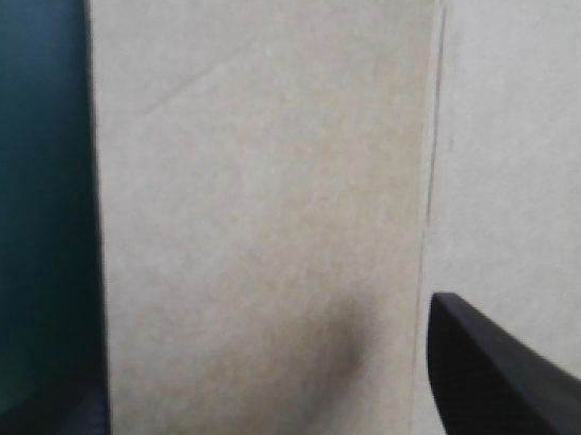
### Estimate the camera's range to the spot at [575, 89]. Round it. Tell me briefly.
Its depth is about 18 centimeters.

### Can you tell how far the spot at [416, 296] is from the camera? Round it. Tell me briefly.
Estimated at 16 centimeters.

### Depth to the spot at [537, 252], please. Round it. Tell me briefly.
19 centimeters or so.

### What's the z-distance of the spot at [467, 413] from the camera? Round it. Tell me briefly.
Around 10 centimeters.

### Which is farther from the spot the photo was taken from, the spot at [427, 102] or the spot at [475, 294]? Tell me briefly.
The spot at [475, 294], by depth.

### If you stretched a string from the spot at [467, 413] straight to the spot at [475, 294], how long would it be? Round it. Tell me briefly.
Estimated: 9 centimeters.

### What's the distance to the spot at [568, 10] from the camera position? Round it. Tell me briefly.
Around 18 centimeters.

### Taking depth into account, what's the distance between the spot at [416, 296] and the spot at [568, 10]? Round it. Tell me briefly.
Looks like 11 centimeters.

